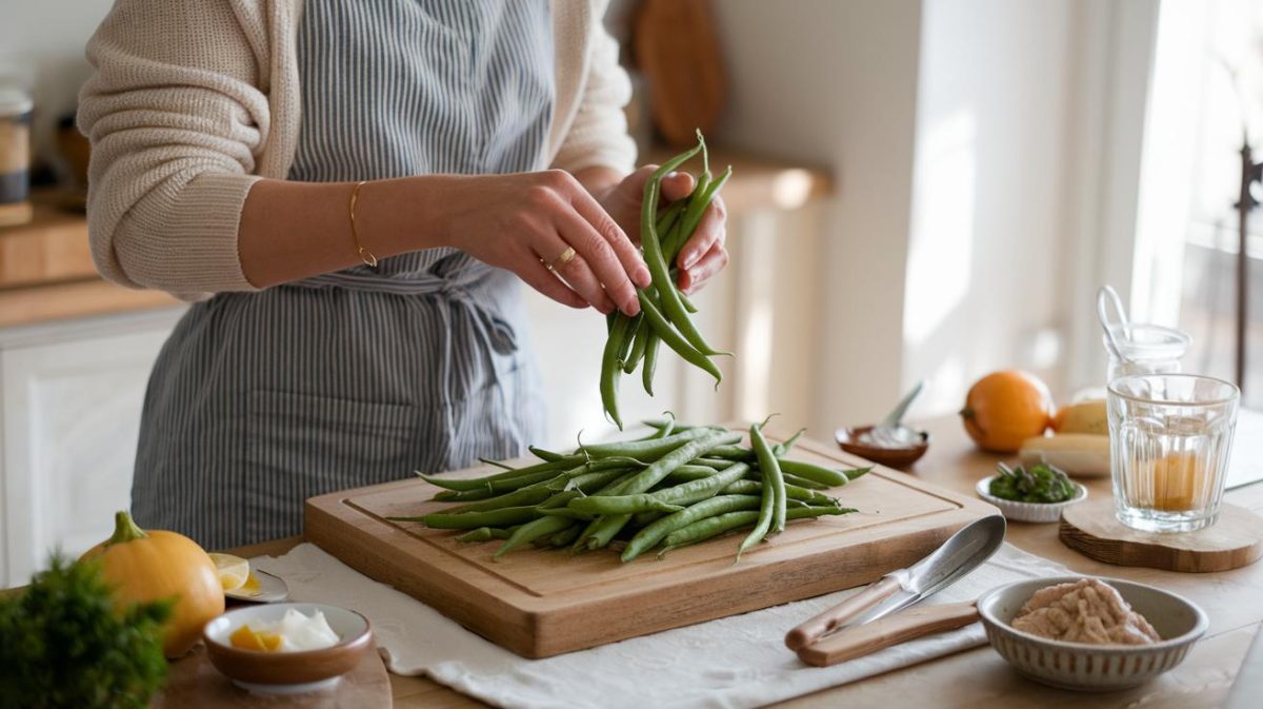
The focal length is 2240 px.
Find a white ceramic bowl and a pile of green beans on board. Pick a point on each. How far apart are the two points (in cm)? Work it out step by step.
White ceramic bowl: at (1091, 657), depth ≈ 139.7 cm
Pile of green beans on board: at (640, 494), depth ≈ 159.0 cm
Gap across the image ≈ 29.4 cm
Depth gap = 159.0 − 139.7 = 19.3 cm
Total distance = √(gap across the image² + depth gap²) = √(29.4² + 19.3²) = 35.2 cm
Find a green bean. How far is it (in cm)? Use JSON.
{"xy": [661, 260], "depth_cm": 169.5}
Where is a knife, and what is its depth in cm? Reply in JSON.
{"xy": [909, 583], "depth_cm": 154.3}
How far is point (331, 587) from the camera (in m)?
1.599
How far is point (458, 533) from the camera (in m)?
1.614
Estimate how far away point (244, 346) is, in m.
1.847
